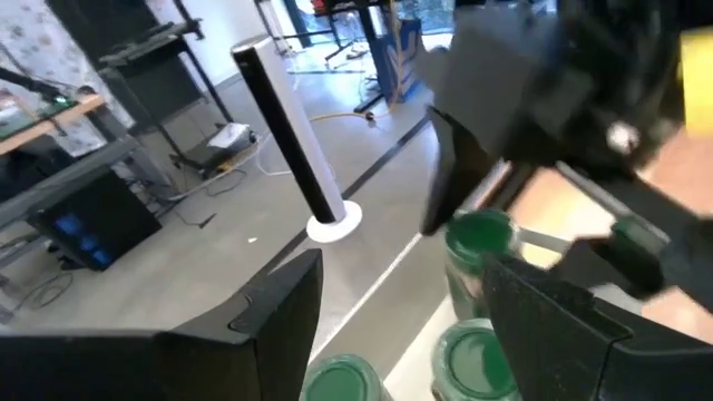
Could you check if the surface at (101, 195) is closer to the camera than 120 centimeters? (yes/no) No
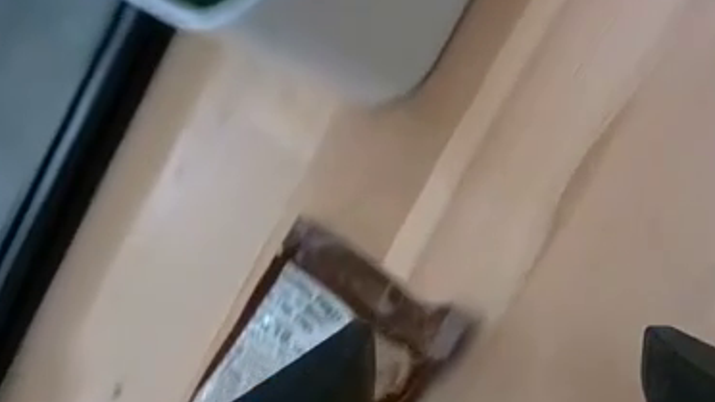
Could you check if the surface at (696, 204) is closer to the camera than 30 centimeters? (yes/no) Yes
